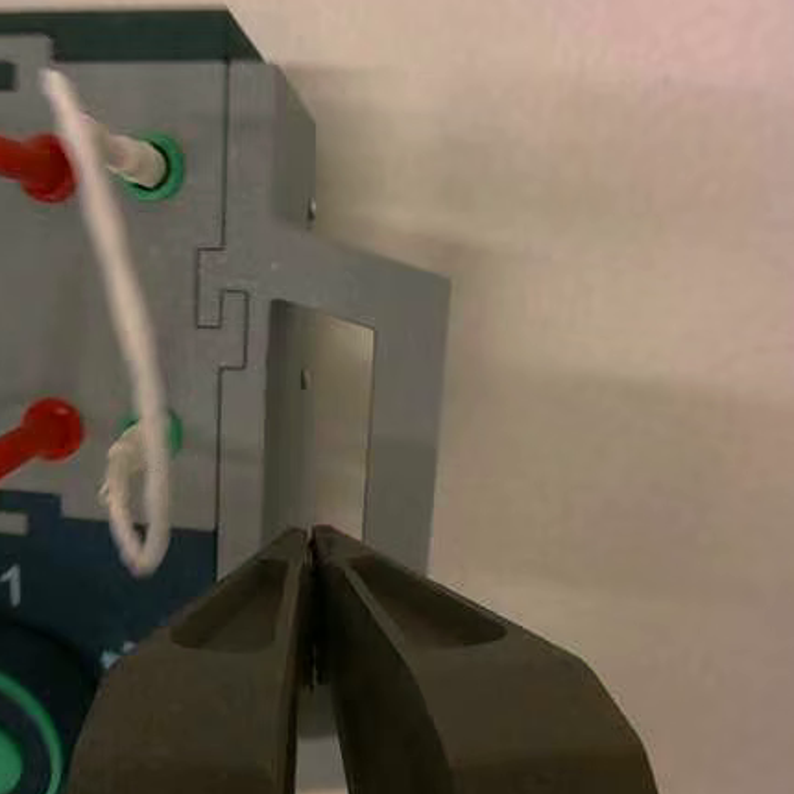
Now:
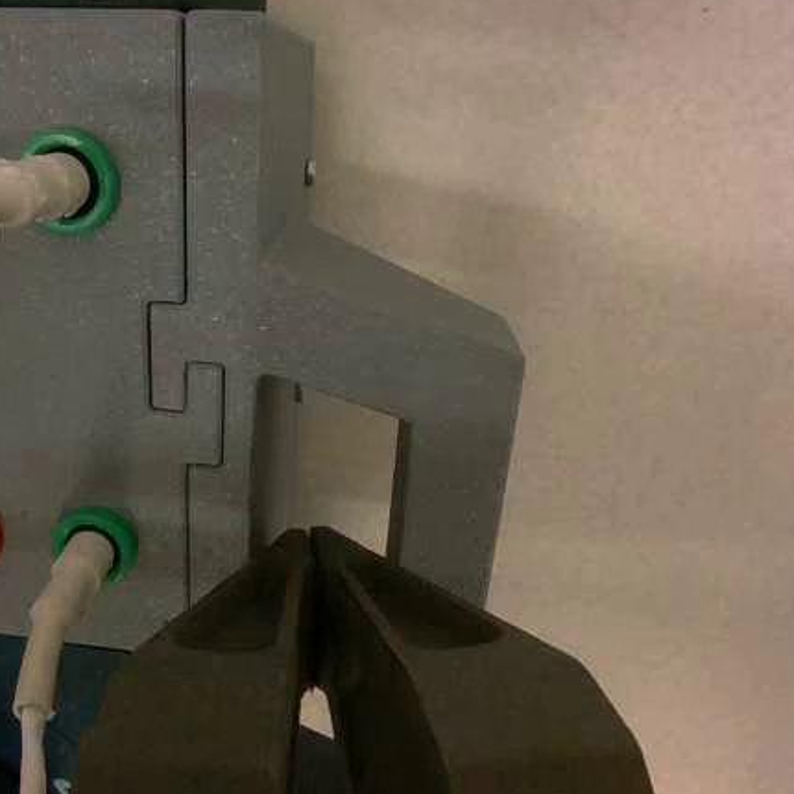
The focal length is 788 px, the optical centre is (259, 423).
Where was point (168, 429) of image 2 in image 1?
[208, 341]
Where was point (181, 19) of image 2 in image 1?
[226, 66]
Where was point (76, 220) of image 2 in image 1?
[153, 191]
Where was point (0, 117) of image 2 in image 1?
[110, 128]
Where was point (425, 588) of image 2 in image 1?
on the gripper
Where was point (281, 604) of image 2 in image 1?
on the gripper
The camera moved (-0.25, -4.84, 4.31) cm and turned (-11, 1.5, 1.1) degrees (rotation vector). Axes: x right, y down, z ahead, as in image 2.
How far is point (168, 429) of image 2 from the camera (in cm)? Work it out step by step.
Same point in image 1: (208, 341)
Lens distortion: small
Without the rotation = (208, 341) rotated by (11, -1.5, -1.1) degrees = (182, 184)
Shift in y = 184 - 429 = -245 px
Pixels from centre = 184 - 423 = -239 px
Depth = (focal length × move down - pixels from centre × move ahead) / shift = (788 × (-4.84) - (-239) × 4.31) / (-245) = (-3813.92 - (-1030.09)) / (-245) = -2783.83 / (-245) = 11.4 cm
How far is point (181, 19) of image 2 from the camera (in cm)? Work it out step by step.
Same point in image 1: (226, 66)
Lens distortion: small
Without the rotation = (226, 66) rotated by (11, -1.5, -1.1) degrees = (191, -136)
Shift in y = -136 - 19 = -155 px
Pixels from centre = -136 - 423 = -559 px
Depth = (focal length × move down - pixels from centre × move ahead) / shift = (788 × (-4.84) - (-559) × 4.31) / (-155) = (-3813.92 - (-2409.29)) / (-155) = -1404.63 / (-155) = 9.1 cm
